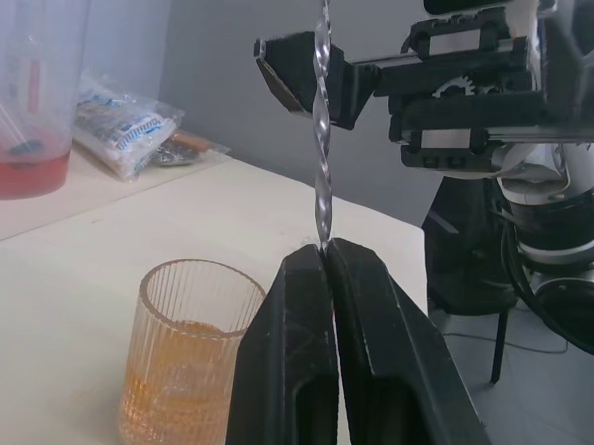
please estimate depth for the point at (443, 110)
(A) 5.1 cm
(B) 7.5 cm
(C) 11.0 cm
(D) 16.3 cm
(D) 16.3 cm
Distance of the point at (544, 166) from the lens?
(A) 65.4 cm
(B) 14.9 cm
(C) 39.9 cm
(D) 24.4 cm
(D) 24.4 cm
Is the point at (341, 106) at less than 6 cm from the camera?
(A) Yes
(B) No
(B) No
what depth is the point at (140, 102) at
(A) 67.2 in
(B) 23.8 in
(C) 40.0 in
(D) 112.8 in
(B) 23.8 in
